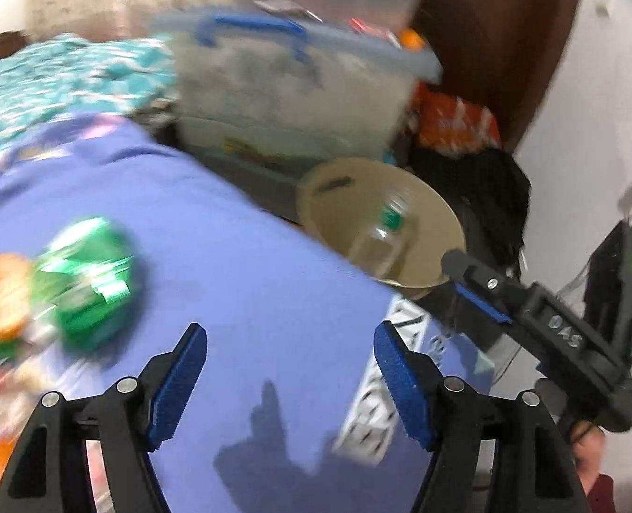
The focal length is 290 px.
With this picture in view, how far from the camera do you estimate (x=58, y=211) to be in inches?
9.04

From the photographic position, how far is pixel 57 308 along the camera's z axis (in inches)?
4.85

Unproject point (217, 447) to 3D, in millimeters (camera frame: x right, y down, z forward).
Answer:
(-59, 120, 144)

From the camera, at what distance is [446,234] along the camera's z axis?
37.3 centimetres

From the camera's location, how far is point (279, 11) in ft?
0.895

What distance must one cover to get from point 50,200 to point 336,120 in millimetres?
405

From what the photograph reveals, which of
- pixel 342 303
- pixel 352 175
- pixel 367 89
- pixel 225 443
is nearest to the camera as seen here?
pixel 225 443

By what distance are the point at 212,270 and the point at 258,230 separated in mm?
57

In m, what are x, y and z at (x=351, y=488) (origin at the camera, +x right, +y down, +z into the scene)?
(0.027, 0.150, 0.142)

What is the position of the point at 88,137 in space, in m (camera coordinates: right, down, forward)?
(-0.342, -0.184, 0.309)

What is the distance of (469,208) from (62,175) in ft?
2.837

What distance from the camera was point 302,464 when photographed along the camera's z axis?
0.148 meters

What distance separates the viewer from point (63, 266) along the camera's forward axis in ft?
0.479

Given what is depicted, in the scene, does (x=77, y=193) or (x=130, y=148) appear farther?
(x=130, y=148)

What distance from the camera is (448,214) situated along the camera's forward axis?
14.71 inches

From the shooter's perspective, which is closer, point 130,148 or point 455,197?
point 130,148

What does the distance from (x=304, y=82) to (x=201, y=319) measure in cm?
33.2

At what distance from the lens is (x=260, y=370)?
18.3 cm

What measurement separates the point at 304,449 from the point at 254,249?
16.4cm

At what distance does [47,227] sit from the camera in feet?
0.702

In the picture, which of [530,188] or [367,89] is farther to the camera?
[530,188]

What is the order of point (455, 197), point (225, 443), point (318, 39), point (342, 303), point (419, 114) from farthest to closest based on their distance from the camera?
point (419, 114) → point (455, 197) → point (318, 39) → point (342, 303) → point (225, 443)

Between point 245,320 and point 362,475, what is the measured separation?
141 mm
